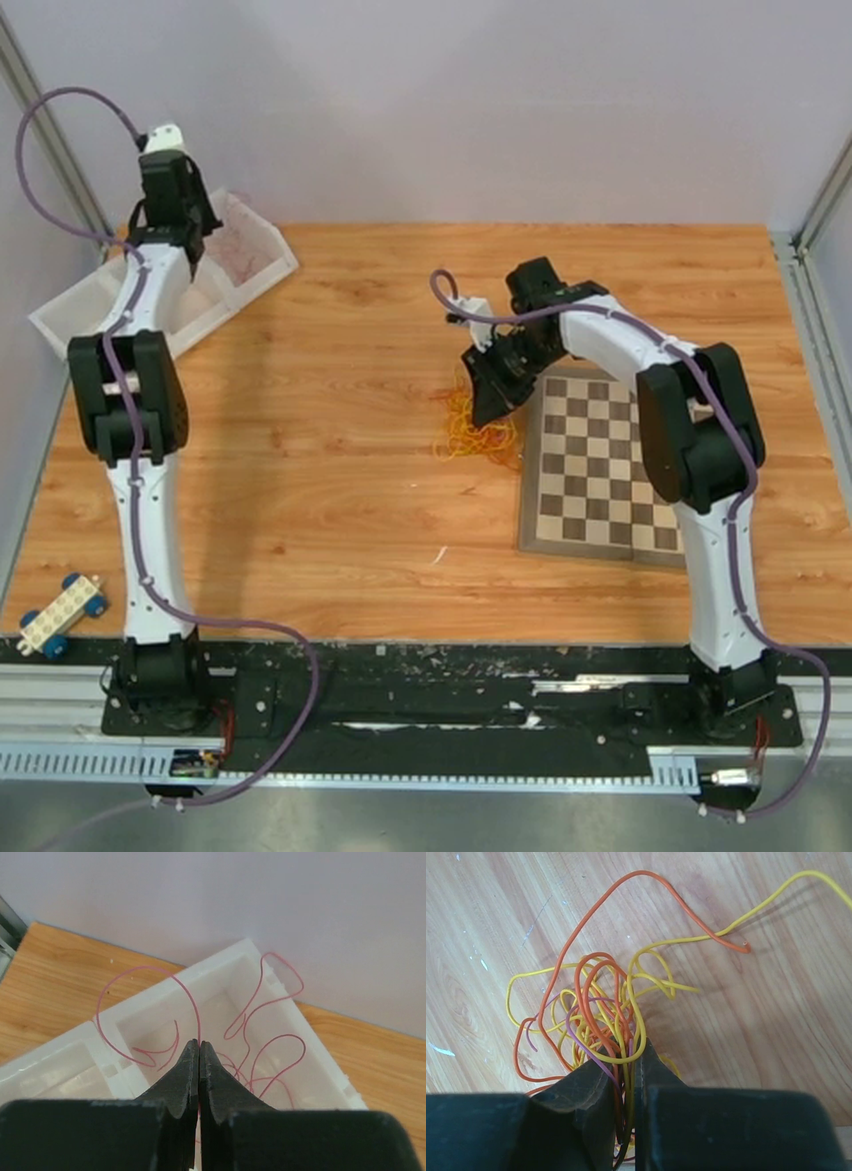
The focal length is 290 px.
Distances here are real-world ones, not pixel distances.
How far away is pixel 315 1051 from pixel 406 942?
0.271ft

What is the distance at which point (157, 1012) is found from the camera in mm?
201

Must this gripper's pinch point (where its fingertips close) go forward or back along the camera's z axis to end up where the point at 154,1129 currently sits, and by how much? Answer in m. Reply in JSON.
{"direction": "back", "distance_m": 0.117}

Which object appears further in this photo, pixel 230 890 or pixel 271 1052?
pixel 271 1052

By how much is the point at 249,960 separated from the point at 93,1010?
0.491ft

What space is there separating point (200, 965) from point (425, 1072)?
247mm

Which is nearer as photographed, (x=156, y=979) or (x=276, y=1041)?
(x=276, y=1041)

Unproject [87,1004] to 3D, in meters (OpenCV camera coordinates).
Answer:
(-0.115, -0.006, 0.258)

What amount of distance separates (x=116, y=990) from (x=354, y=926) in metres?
0.20

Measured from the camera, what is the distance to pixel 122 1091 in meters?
0.17

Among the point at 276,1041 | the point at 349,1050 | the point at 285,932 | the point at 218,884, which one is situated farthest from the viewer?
the point at 349,1050

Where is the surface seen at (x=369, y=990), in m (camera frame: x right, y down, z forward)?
(0.123, -0.017, 0.230)

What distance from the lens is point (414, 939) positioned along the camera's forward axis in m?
0.17

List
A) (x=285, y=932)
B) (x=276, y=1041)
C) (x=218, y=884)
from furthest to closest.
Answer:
(x=276, y=1041), (x=285, y=932), (x=218, y=884)

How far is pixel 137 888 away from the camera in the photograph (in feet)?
0.61

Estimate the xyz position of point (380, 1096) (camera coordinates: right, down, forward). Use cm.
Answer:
(15.5, 7.9, 26.9)

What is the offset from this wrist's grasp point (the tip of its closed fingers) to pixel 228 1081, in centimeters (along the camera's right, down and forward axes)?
(1.2, 0.4, -5.7)

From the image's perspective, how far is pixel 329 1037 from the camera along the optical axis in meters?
0.28

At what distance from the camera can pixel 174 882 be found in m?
0.17

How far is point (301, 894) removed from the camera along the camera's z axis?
0.514ft

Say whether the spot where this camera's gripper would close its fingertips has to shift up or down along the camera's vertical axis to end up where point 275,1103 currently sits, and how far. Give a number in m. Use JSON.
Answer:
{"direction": "down", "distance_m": 0.061}

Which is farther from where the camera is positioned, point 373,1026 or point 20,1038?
point 373,1026

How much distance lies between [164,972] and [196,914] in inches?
3.61

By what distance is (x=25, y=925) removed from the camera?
0.28 m

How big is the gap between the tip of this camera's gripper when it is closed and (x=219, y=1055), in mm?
105

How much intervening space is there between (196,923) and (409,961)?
14.1cm

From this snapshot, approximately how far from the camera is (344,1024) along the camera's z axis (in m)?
0.28
